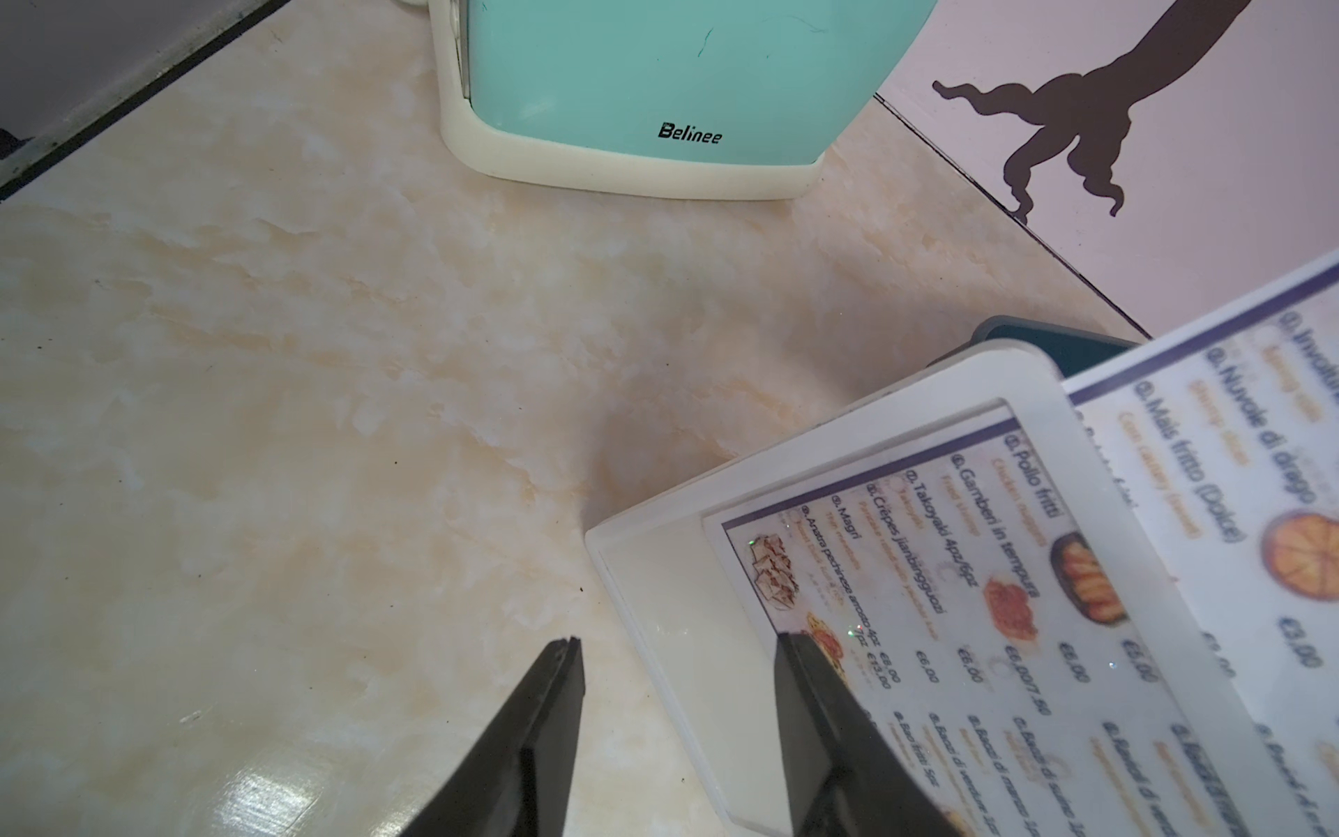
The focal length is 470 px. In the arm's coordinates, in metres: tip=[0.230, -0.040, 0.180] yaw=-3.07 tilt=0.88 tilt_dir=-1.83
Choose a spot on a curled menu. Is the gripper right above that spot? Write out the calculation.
Curled menu: pixel (923, 556)
Spot straight below the gripper: (553, 617)
Gap right in the image: about 0.075 m
Gap up in the image: about 0.023 m
Image right, in the arm's axes = (cos(yaw), sin(yaw)) = (cos(-3.07), sin(-3.07)) = (-0.997, -0.072)
Image up, in the arm's axes = (-sin(yaw), cos(yaw)) = (0.072, -0.997)
Move = gap right * image right + gap up * image up = 0.075 * (-0.997, -0.072) + 0.023 * (0.072, -0.997) = (-0.073, -0.028) m
Goal = tip + move = (0.230, -0.040) + (-0.073, -0.028) = (0.157, -0.068) m
Distance to move = sqrt((-0.073)^2 + (-0.028)^2) = 0.078 m
Lined up (within 0.02 m)? 0.078 >= 0.02, so no
